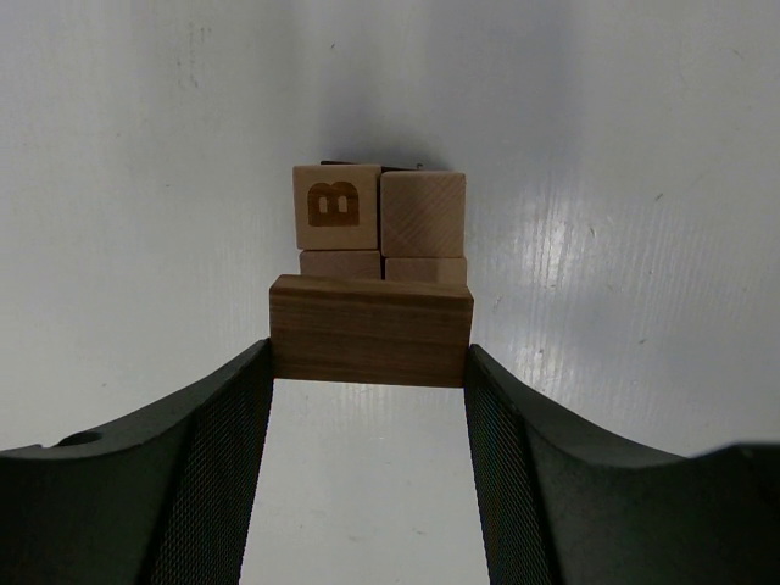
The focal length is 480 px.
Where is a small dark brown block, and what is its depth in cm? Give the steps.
Location: (369, 332)
Endpoints: (270, 326), (468, 337)
Size in the image = √((468 − 270)² + (337 − 326)²) = 198 px
Physical size ≈ 6.0 cm
Distance = focal length × physical size ÷ size in the image = 480 × 6.0 ÷ 198 = 14.5 cm
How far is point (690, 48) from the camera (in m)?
0.201
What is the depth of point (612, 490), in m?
0.049
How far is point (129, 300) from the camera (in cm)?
24.9
